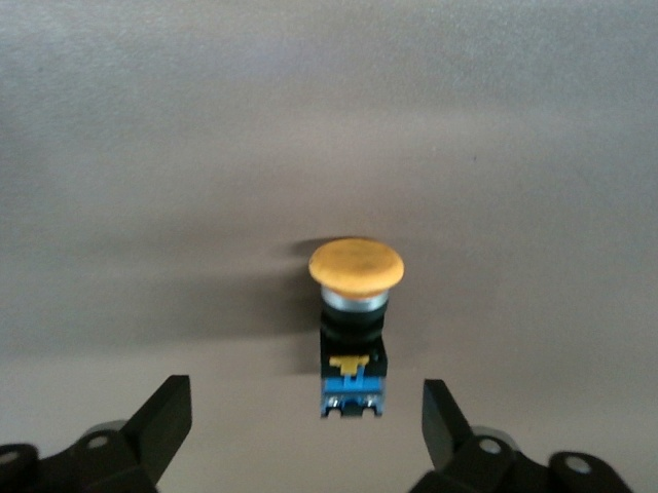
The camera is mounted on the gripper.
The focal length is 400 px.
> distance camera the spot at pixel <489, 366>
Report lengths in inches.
9 inches
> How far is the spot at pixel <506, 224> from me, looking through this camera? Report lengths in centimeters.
18 centimeters
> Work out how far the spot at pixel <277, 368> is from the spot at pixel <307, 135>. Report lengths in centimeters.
12 centimeters
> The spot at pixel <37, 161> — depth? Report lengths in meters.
0.16 meters
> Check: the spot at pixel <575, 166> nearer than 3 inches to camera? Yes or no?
No
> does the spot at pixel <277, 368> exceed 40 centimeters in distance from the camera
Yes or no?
No
